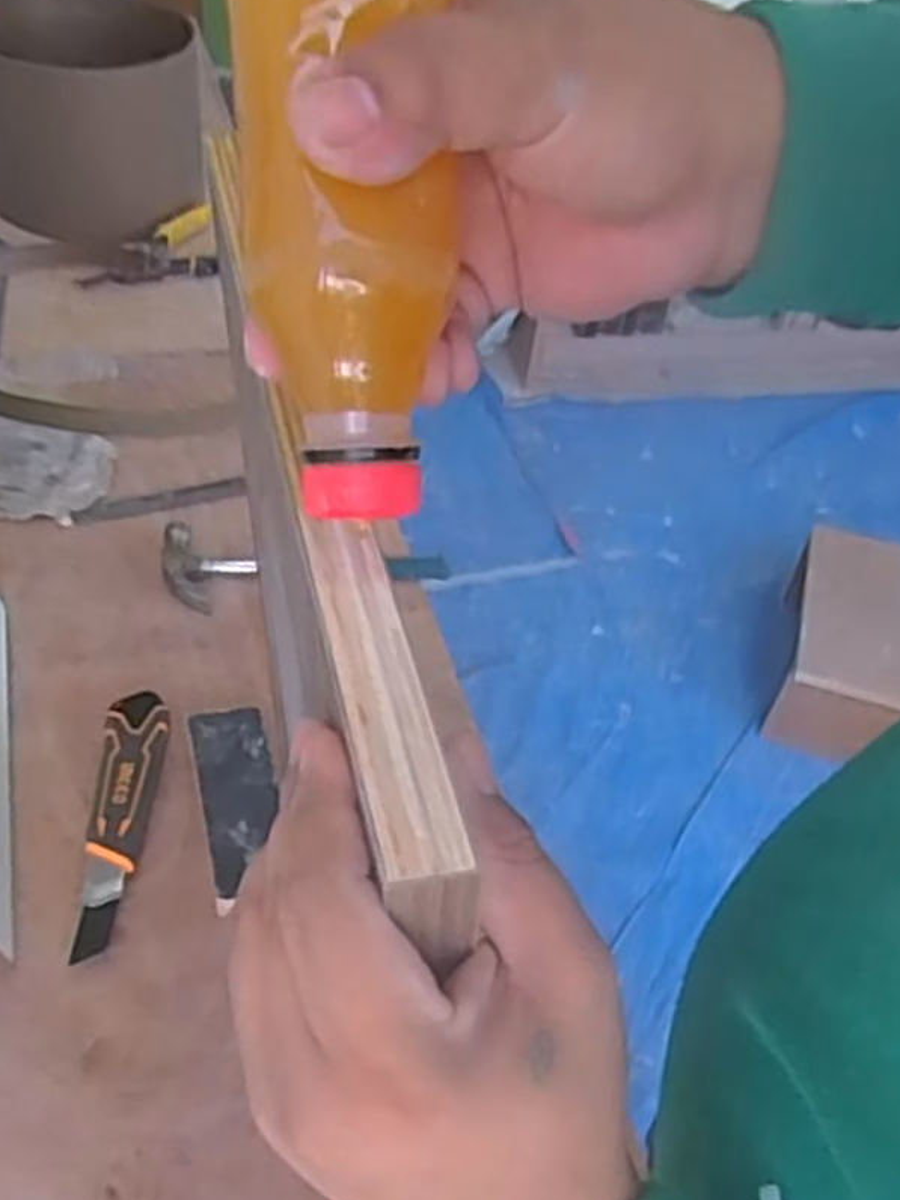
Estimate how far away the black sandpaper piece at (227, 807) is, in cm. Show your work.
Opposite edges: (194, 714), (227, 908)
Actual size ~ 14.3 cm
Apparent size = sqrt((227 - 194)**2 + (908 - 714)**2) = 197 px
Focal length ~ 1110 px
Depth = focal length * actual size / apparent size = 1110 * 14.3 / 197 = 80.6 cm
